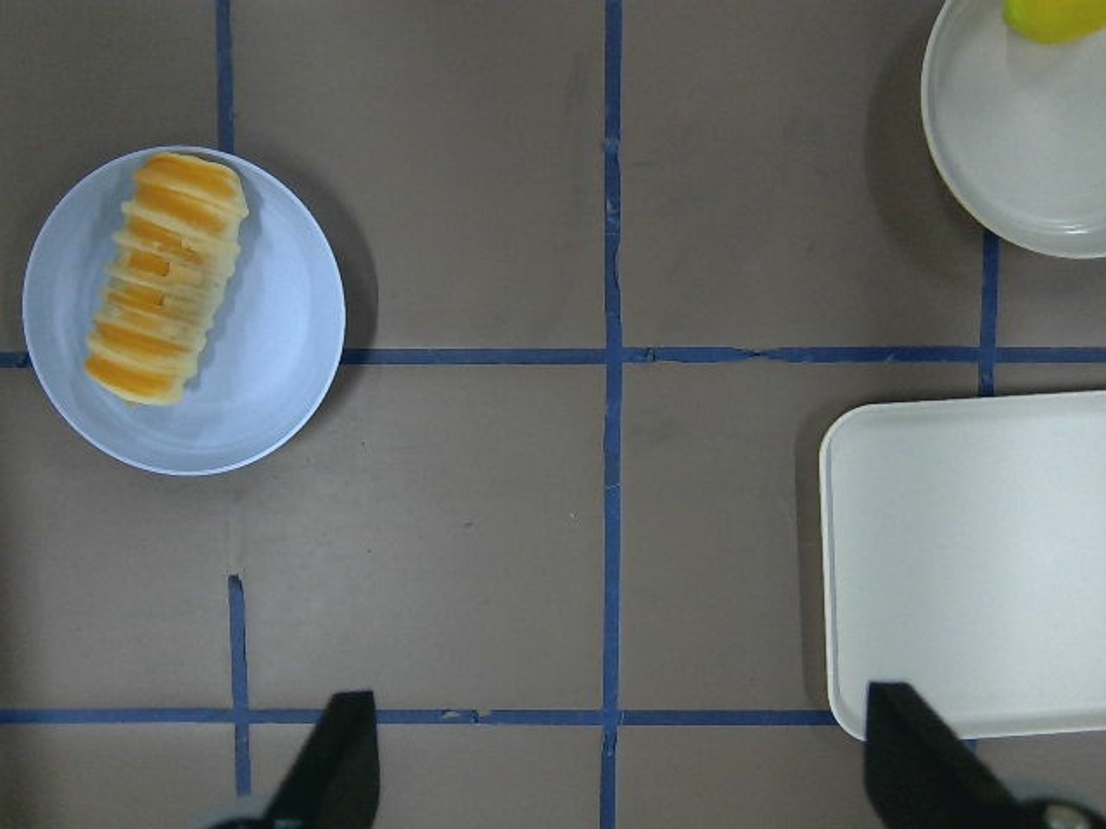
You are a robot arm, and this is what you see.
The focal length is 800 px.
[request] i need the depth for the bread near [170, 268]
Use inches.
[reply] 18.5 inches.
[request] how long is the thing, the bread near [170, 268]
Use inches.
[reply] 5.9 inches.
